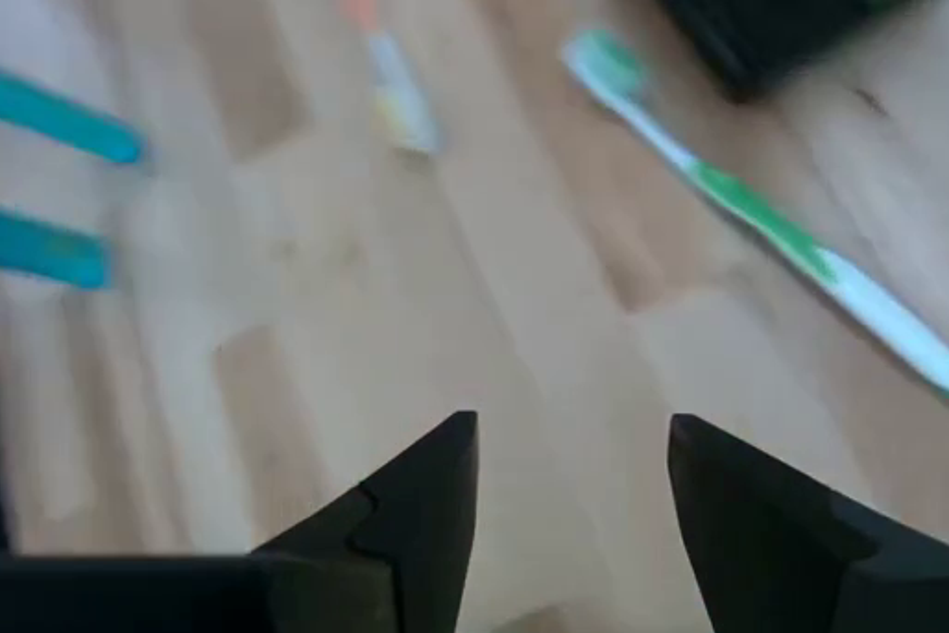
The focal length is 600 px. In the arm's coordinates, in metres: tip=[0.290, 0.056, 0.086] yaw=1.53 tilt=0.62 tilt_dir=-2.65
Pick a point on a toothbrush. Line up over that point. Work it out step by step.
Toothbrush: pixel (604, 65)
Where the gripper would land: (651, 434)
Error right in the image ≈ -0.010 m
Error up in the image ≈ 0.130 m
Image right, in the arm's axes = (cos(yaw), sin(yaw)) = (cos(1.53), sin(1.53)) = (0.041, 0.999)
Image up, in the arm's axes = (-sin(yaw), cos(yaw)) = (-0.999, 0.041)
Move = error right * image right + error up * image up = -0.010 * (0.041, 0.999) + 0.130 * (-0.999, 0.041) = (-0.130, -0.005) m
Target = tip + move = (0.290, 0.056) + (-0.130, -0.005) = (0.160, 0.051) m
Length of the move = sqrt((-0.130)^2 + (-0.005)^2) = 0.130 m
Lined up before moving (within 0.02 m)? 0.130 >= 0.02, so no
